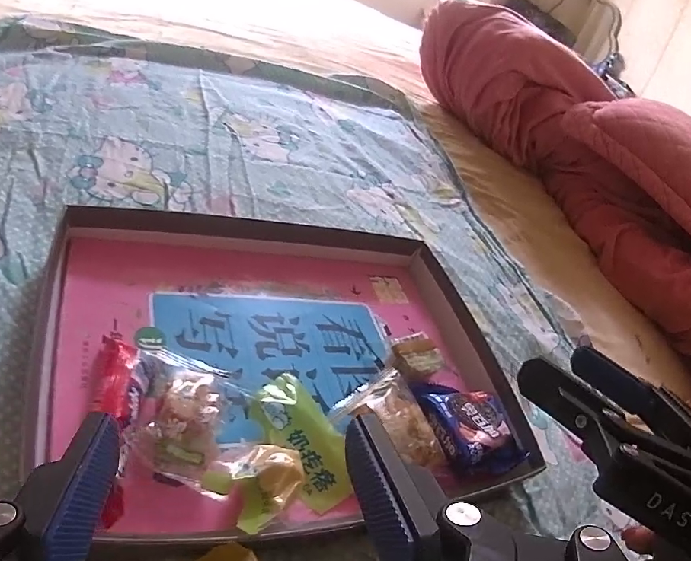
Next: the Hello Kitty sheet at 93,158 or the green packet at 293,418, which is closer to the camera? Reply in plain English. Answer: The green packet is in front.
Guess how far the rolled red quilt at 627,175 is from the lens. Measure in centimeters. Reply in plain English. Answer: Its depth is about 66.8 cm.
What's the distance to the shallow dark-rimmed tray at 52,311 from the camera position (centimeters)? Reply in plain English. Answer: Its depth is about 23.5 cm.
The red bar at 110,387 — depth (centimeters)? Reply in plain English. Answer: Somewhere near 20.1 cm.
Estimate, in the real 3D scene, the distance from pixel 68,438 to the shallow dark-rimmed tray at 52,311. Measure in centimeters. Reply in plain English. Answer: They're about 8.2 cm apart.
